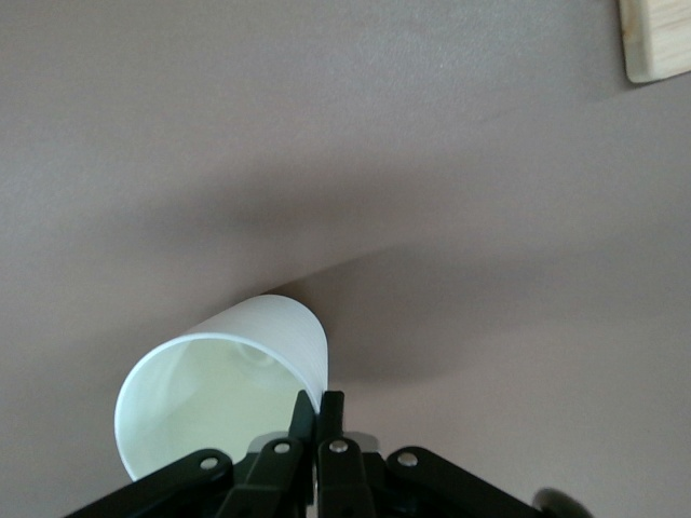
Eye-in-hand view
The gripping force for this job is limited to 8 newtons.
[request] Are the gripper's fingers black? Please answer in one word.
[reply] Yes
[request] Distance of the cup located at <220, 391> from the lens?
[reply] 19.8 centimetres.
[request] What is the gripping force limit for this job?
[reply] The gripping force limit is 8 newtons.
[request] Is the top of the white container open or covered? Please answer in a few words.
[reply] It is open.
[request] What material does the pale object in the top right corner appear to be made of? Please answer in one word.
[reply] Wood
